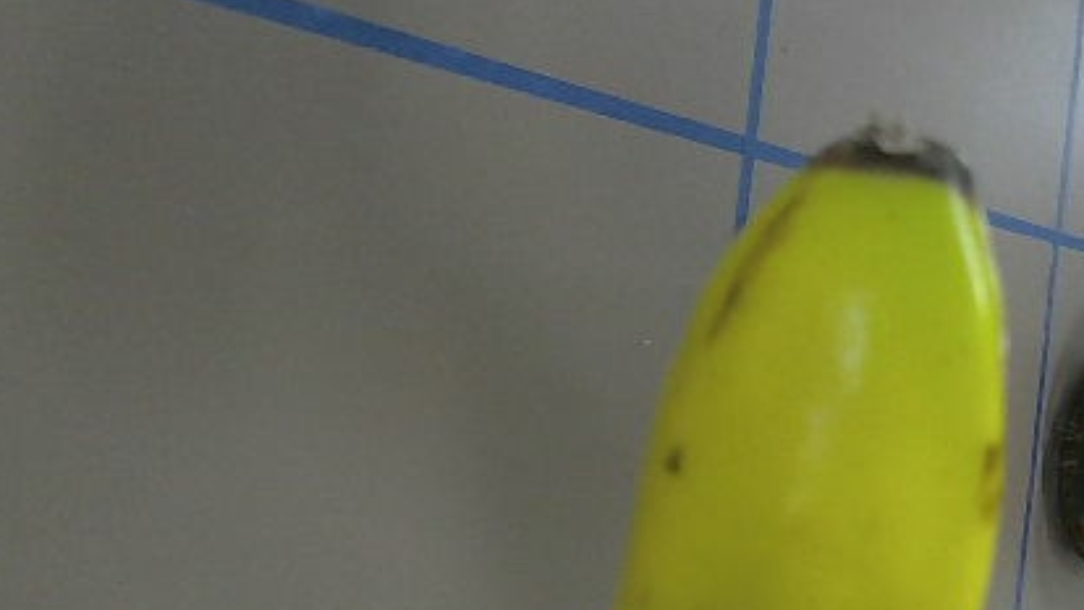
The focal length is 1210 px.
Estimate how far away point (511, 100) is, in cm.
52.0
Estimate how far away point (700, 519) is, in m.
0.138
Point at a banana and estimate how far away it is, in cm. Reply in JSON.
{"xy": [807, 572], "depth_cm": 13.1}
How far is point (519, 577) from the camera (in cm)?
54.8
